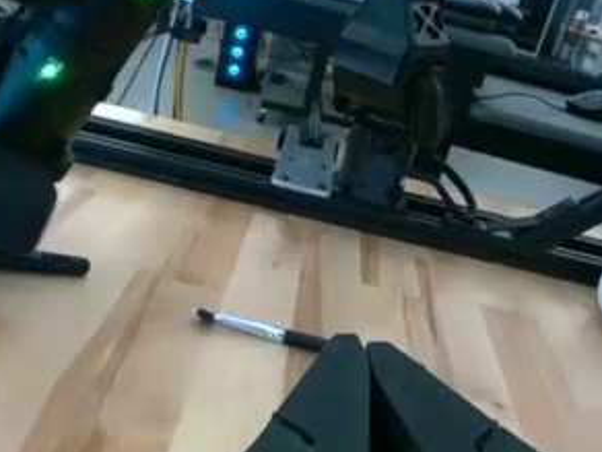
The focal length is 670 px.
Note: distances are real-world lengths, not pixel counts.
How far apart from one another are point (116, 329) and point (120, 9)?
0.158 metres

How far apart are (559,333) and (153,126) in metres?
0.418

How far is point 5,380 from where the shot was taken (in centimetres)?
29.4

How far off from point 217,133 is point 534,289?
343mm

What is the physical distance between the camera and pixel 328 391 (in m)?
0.083

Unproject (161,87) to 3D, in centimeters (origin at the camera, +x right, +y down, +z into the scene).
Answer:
(-20.9, -20.6, 101.4)

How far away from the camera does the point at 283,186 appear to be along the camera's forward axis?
1.782ft

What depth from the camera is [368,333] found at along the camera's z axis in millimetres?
405

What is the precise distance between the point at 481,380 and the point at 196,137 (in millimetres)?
380

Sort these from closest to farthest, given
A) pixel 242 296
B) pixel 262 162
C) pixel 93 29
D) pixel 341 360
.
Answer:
pixel 341 360 < pixel 93 29 < pixel 242 296 < pixel 262 162

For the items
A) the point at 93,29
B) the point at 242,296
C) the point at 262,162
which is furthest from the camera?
the point at 262,162

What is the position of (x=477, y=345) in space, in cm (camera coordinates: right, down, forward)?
(11.2, 7.6, 42.0)

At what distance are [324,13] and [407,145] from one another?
0.325 m

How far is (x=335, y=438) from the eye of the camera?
7.0 centimetres

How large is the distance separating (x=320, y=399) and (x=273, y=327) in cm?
30.1

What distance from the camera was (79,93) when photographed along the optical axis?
12.54 inches

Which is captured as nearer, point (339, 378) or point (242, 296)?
point (339, 378)

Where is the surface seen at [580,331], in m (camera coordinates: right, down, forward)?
(0.200, 0.076, 0.472)

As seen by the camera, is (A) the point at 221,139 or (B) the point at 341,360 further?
(A) the point at 221,139

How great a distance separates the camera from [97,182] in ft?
1.685

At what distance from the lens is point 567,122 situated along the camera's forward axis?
87.2 cm

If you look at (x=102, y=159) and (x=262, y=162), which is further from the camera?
(x=262, y=162)

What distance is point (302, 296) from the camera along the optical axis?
1.402 ft
